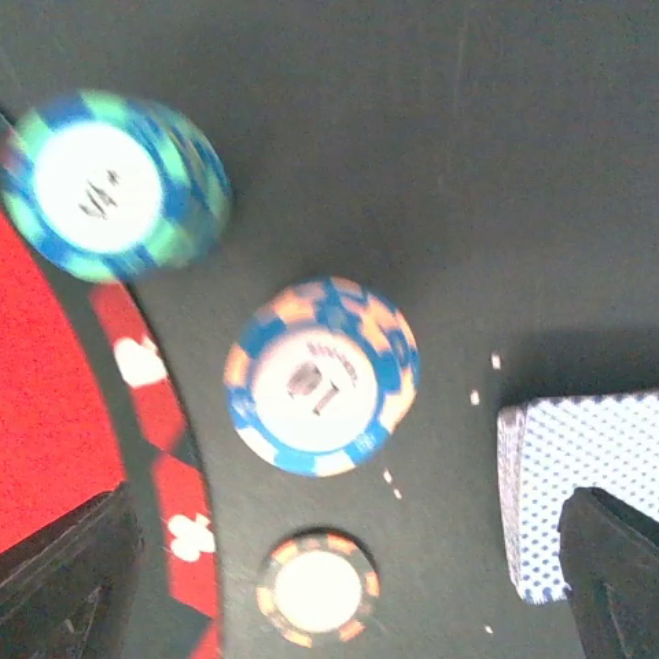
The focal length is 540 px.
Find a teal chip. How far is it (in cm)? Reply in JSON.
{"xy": [114, 186], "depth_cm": 12.1}
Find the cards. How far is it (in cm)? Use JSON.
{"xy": [648, 460], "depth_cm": 15.8}
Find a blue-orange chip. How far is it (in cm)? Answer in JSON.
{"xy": [321, 393], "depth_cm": 12.1}
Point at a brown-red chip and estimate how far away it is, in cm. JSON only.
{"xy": [319, 589], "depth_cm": 17.7}
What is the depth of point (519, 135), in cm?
16.8
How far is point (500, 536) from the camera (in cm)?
18.3
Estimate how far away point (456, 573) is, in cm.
18.3
